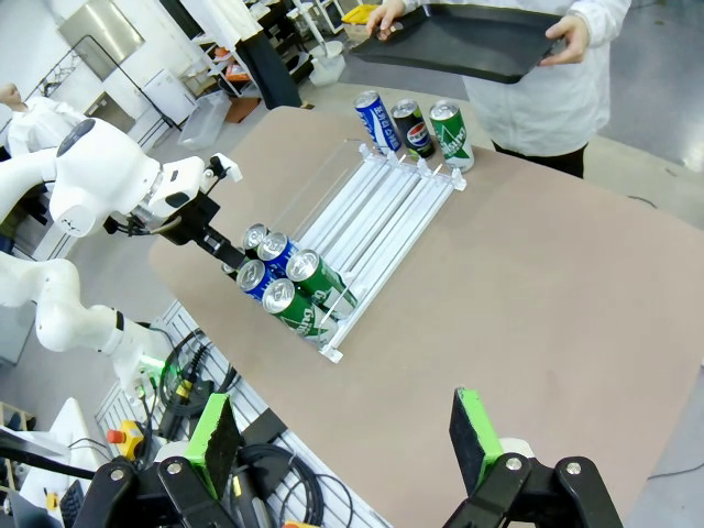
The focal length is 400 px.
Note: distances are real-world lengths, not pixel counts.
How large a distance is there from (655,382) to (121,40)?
4832 mm

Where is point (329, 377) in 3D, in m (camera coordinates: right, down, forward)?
(-0.036, 0.162, 0.598)

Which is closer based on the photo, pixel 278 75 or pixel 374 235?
pixel 374 235

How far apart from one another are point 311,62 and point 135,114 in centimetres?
222.0

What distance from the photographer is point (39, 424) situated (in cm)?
259.3

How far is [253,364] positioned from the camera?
67.2cm

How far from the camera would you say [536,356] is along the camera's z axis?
0.485 meters

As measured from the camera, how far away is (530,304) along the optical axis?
20.58 inches

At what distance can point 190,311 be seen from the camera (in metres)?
0.815

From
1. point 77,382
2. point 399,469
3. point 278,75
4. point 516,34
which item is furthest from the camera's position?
point 77,382

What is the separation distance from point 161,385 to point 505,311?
0.823 meters

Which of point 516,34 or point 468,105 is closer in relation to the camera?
point 516,34

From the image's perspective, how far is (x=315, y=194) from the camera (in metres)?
0.830

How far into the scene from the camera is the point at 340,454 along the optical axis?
20.78 inches

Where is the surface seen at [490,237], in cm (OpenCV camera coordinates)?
(21.7, -5.5, 60.3)

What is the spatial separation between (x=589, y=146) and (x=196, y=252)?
1.770 m

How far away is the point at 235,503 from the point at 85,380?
265.3cm

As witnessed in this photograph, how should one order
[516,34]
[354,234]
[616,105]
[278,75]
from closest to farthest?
[516,34] < [354,234] < [616,105] < [278,75]

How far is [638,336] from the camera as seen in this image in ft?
1.414

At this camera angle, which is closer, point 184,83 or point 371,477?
point 371,477

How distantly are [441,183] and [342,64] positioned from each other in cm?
267.6

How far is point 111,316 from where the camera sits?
841 mm

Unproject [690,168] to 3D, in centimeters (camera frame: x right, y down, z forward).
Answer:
(156.7, -48.0, 132.5)
